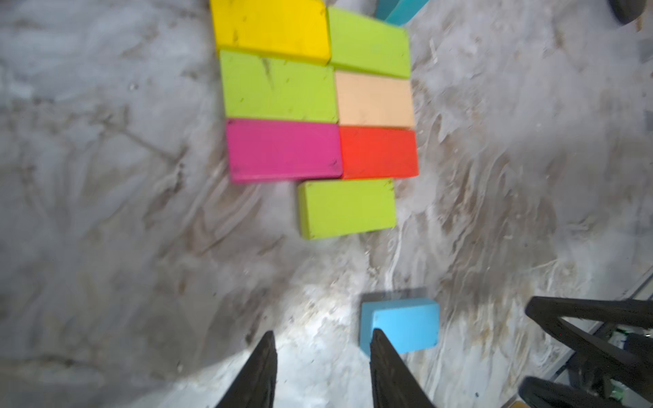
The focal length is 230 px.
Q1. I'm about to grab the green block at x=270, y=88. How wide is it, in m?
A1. Roughly 0.029 m.

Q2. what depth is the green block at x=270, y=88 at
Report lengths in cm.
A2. I'd say 11.6 cm.

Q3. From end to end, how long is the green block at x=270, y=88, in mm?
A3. close to 59 mm

